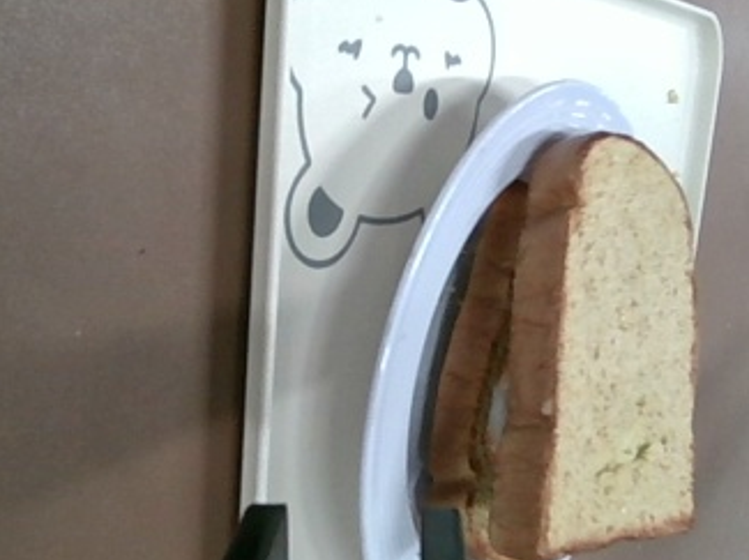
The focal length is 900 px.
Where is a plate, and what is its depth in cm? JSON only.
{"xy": [558, 109], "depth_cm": 31.3}
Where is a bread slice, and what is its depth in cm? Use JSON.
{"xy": [595, 455], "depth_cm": 29.5}
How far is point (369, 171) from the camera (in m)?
0.29
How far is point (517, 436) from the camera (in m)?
0.28
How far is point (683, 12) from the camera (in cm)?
47.6
